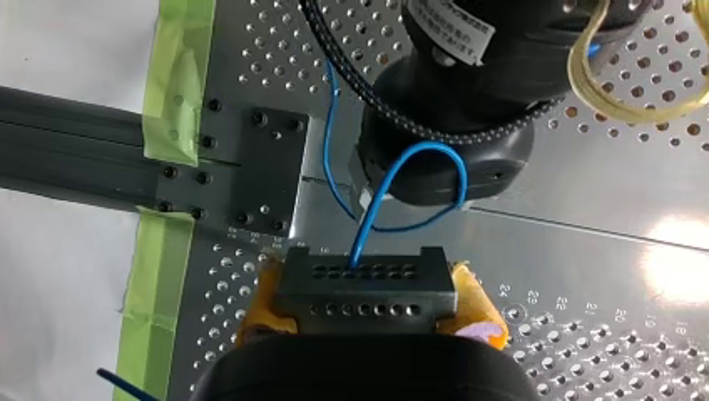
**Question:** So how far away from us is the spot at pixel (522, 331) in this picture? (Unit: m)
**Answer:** About 0.371 m from the camera.

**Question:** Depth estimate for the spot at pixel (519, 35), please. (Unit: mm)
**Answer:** Maybe 132 mm.

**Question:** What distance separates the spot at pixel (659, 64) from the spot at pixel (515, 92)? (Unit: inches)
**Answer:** Best guess: 10.1 in.

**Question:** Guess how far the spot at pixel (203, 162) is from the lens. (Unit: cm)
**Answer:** Somewhere near 41.6 cm.

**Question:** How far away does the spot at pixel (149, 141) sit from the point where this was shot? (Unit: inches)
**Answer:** Close to 16.6 in.

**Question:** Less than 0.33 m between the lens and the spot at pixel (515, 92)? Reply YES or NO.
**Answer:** YES

